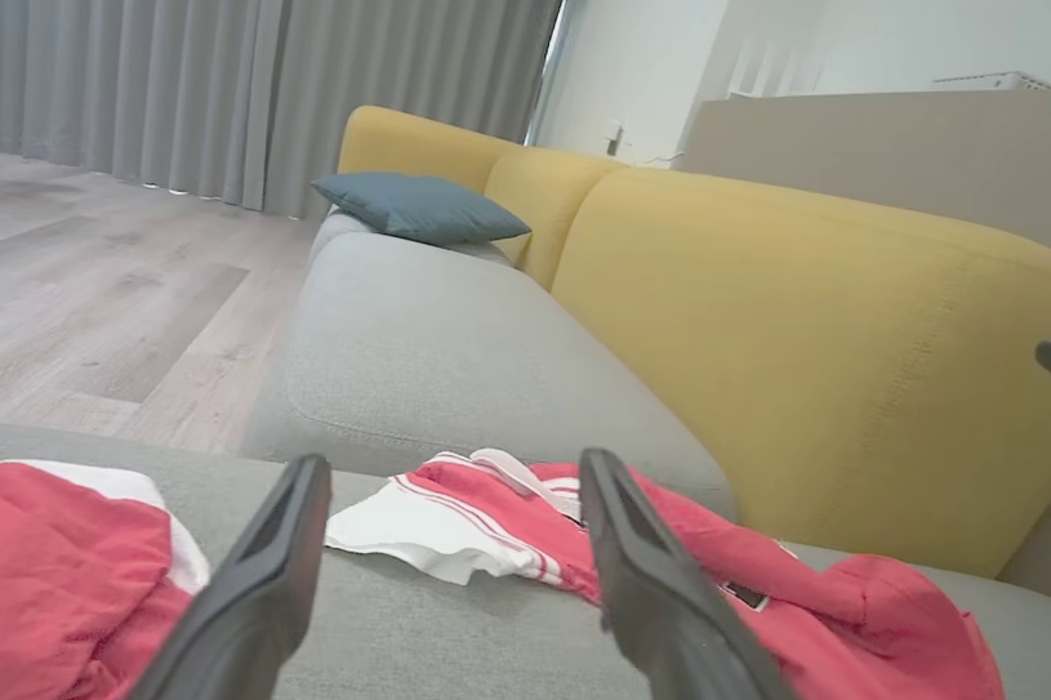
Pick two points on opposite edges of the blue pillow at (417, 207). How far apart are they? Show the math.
Physical size ≈ 63.7 cm
Edge pixels: (314, 183), (527, 233)
Size in the image = √((527 - 314)² + (233 - 183)²) = 219 px
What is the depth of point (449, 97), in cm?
341.2
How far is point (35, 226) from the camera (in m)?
2.15
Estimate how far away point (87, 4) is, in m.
3.04
